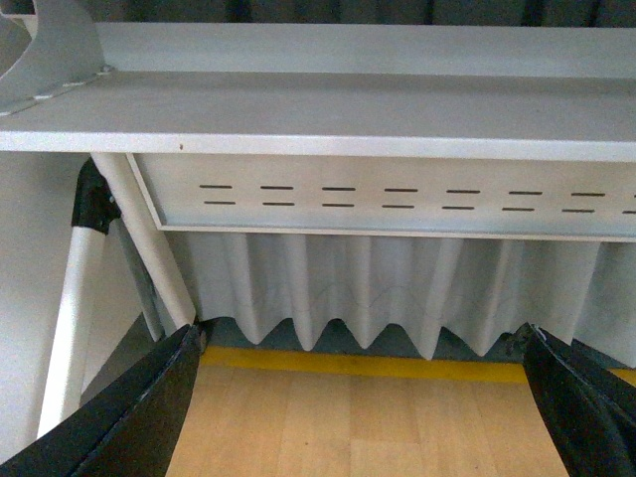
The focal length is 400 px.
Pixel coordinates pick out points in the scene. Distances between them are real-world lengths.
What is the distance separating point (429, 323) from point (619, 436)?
0.69 m

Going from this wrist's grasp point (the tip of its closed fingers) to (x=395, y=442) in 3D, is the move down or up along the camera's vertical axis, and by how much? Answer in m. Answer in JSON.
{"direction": "down", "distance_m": 0.307}

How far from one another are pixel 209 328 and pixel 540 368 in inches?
30.78

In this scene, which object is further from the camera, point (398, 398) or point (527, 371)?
point (398, 398)

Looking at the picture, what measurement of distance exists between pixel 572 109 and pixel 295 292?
1.632 feet

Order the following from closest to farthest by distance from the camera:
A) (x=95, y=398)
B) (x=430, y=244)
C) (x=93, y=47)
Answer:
(x=95, y=398), (x=93, y=47), (x=430, y=244)

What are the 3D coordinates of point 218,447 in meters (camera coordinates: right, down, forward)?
(-0.163, 0.333, 0.644)

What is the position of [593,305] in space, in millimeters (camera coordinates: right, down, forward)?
(480, 107, 684)

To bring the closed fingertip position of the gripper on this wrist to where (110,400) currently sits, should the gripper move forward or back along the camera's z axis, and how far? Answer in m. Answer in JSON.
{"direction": "back", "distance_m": 0.030}

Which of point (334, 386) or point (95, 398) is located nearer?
point (95, 398)

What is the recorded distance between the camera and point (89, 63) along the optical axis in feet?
1.48

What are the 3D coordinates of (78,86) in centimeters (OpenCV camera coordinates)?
(-28.0, -18.4, 45.9)

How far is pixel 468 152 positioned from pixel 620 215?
330mm

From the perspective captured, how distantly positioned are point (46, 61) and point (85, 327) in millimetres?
315

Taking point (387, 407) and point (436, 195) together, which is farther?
point (387, 407)

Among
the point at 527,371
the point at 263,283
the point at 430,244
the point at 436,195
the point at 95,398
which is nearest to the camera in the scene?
the point at 95,398

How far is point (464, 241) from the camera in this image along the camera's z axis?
2.230ft

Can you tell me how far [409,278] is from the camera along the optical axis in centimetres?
72.5

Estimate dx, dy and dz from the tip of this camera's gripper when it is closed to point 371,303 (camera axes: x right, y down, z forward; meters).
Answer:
(0.091, 0.090, 0.647)

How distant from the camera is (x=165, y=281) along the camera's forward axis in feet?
2.18

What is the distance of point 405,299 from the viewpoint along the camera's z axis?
2.480 ft

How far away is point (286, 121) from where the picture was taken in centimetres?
45.4

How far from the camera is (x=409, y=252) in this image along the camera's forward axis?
2.237 feet

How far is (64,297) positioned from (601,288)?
82.6cm

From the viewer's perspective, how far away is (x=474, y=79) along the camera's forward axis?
1.502 ft

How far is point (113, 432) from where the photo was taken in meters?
0.07

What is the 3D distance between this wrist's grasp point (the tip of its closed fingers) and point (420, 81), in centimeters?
43.0
